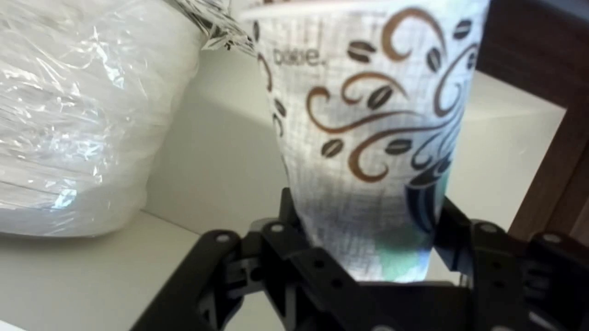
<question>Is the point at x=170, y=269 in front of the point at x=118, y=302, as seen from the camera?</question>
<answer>no</answer>
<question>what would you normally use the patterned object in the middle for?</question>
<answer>it's normally used for drinking hot drinks like coffee.</answer>
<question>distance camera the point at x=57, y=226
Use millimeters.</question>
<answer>Looks like 345 mm.</answer>
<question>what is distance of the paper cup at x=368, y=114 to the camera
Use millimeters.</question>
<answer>It's roughly 100 mm from the lens.</answer>
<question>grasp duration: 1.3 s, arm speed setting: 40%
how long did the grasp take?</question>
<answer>1.3 s</answer>
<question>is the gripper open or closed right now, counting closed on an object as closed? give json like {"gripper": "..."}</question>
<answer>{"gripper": "closed"}</answer>
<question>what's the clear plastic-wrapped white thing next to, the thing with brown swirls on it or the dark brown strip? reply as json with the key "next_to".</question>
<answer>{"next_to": "the thing with brown swirls on it"}</answer>
